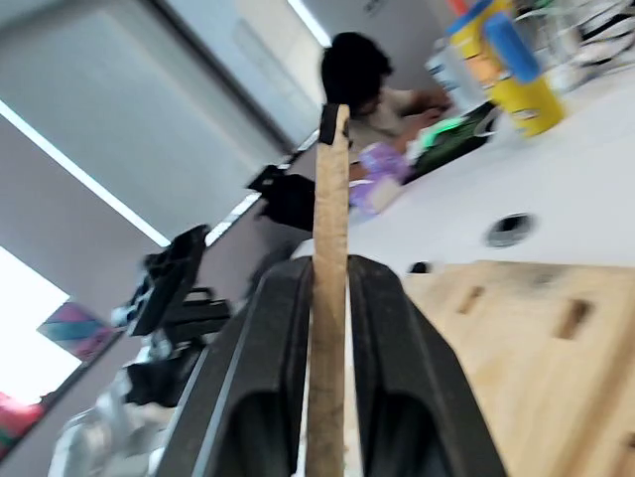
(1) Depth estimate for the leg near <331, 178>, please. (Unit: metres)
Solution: 0.106 metres.
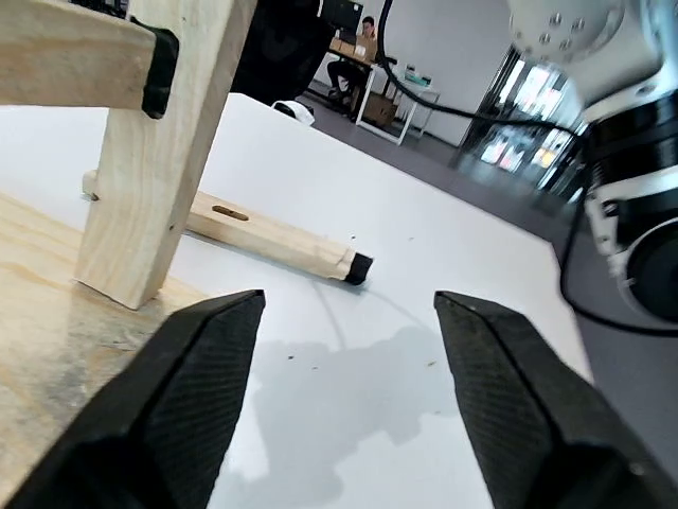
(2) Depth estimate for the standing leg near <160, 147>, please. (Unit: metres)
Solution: 0.160 metres.
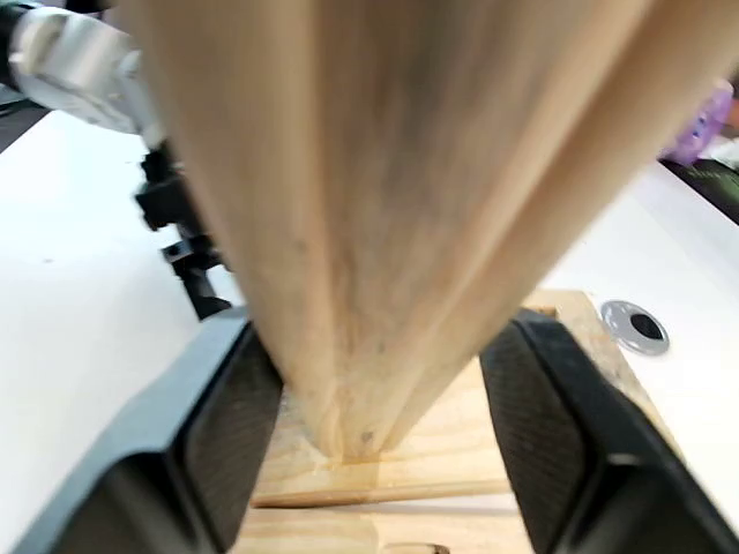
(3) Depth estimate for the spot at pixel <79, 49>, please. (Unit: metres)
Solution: 0.196 metres.
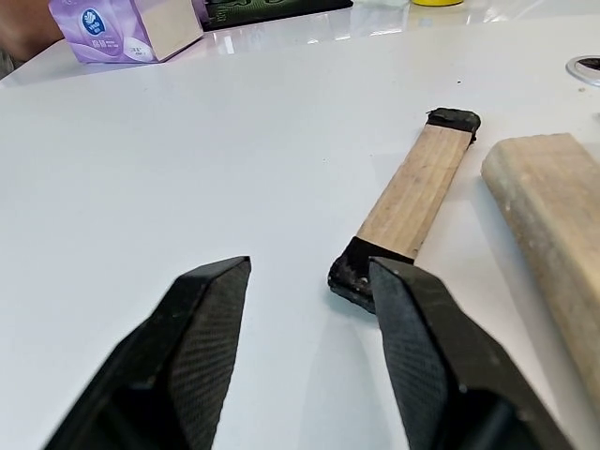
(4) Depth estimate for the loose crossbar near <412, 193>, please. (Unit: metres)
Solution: 0.134 metres.
